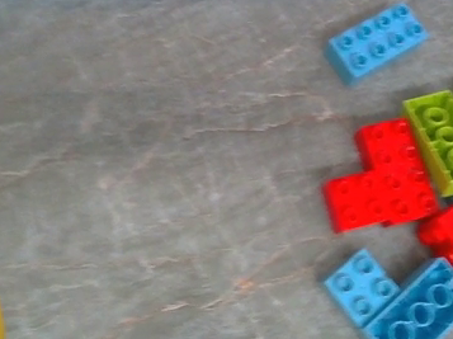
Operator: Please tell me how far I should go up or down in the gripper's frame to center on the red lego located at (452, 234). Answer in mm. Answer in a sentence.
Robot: The up/down offset of the red lego located at (452, 234) from the tool axis, in the tool frame, is 110 millimetres down.
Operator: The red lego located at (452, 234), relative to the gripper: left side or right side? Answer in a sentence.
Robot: Horizontally, the red lego located at (452, 234) is offset from the gripper to the right.
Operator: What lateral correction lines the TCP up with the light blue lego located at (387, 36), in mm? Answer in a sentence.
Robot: Relative to the jaws, the side-to-side position of the light blue lego located at (387, 36) is 95 millimetres right.
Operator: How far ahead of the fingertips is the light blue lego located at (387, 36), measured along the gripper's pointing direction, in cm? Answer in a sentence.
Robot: The gripper's remaining advance to be level with the light blue lego located at (387, 36) is 26.7 centimetres.
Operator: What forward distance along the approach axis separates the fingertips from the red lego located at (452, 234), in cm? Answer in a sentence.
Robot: Counting only the direction the gripper points, the red lego located at (452, 234) is ahead of the jaw tips by 16.6 centimetres.
